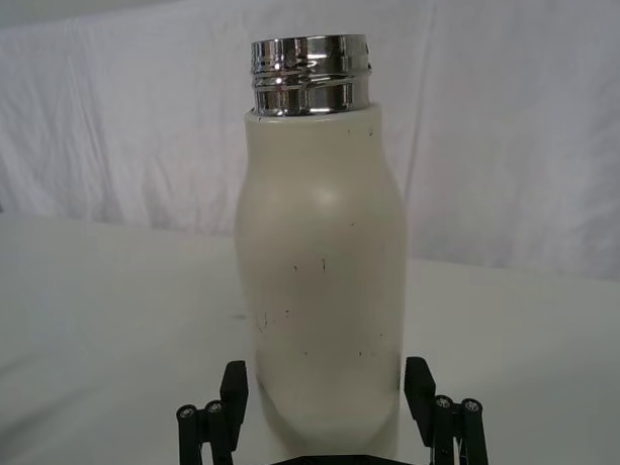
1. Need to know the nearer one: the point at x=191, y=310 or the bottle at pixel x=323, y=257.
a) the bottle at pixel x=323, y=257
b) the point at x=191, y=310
a) the bottle at pixel x=323, y=257
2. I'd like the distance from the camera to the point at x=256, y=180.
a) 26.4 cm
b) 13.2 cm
b) 13.2 cm
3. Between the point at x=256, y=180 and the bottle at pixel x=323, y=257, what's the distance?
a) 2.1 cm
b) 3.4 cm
b) 3.4 cm
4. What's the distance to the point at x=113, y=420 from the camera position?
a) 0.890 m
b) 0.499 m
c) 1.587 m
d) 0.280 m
d) 0.280 m
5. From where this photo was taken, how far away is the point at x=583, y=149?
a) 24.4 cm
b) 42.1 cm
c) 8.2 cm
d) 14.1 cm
b) 42.1 cm
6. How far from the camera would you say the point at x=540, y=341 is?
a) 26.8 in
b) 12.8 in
b) 12.8 in
